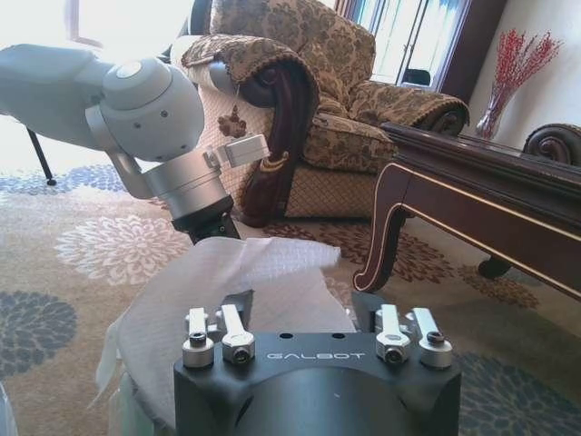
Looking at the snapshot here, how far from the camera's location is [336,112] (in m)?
1.760

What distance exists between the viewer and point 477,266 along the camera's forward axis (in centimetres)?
159.0

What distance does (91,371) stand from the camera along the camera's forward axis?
0.636 meters

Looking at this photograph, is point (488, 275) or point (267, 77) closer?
point (267, 77)

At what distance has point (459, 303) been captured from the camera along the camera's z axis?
1.215 metres

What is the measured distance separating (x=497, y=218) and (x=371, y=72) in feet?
5.334

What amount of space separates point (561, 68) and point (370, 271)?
247.7cm

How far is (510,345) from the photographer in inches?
40.73

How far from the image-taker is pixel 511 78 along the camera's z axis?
8.567 ft

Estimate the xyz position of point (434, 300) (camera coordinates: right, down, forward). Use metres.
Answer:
(0.496, 0.269, 1.194)

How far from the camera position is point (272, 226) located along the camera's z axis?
1494 mm

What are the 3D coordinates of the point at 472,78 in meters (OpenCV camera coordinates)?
(1.537, -1.175, 2.929)

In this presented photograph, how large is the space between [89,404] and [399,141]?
91.3cm

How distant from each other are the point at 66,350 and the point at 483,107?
328.2 centimetres

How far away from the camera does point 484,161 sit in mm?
778

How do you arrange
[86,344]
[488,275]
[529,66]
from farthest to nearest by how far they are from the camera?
[529,66] → [488,275] → [86,344]

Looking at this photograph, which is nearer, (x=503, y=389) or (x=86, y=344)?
(x=86, y=344)
